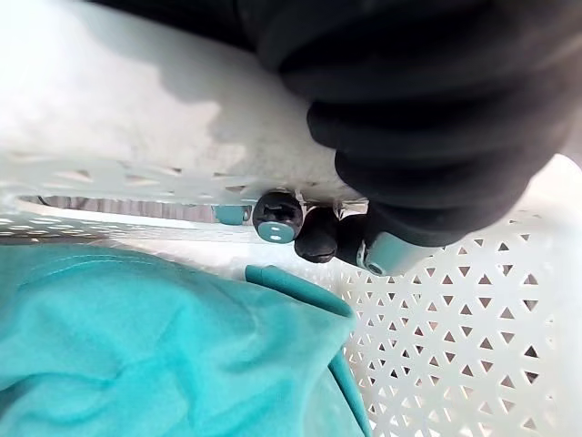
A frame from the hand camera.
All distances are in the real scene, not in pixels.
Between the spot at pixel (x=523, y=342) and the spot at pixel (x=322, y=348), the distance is 3.7 inches.
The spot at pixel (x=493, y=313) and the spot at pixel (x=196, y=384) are 5.6 inches apart.
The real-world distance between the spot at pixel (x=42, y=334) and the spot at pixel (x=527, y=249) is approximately 8.0 inches.
